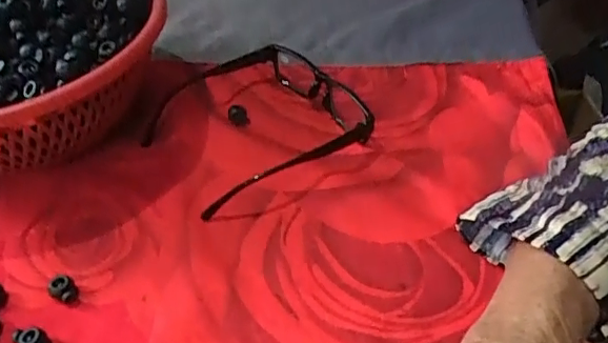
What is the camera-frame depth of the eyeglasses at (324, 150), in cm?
47.3
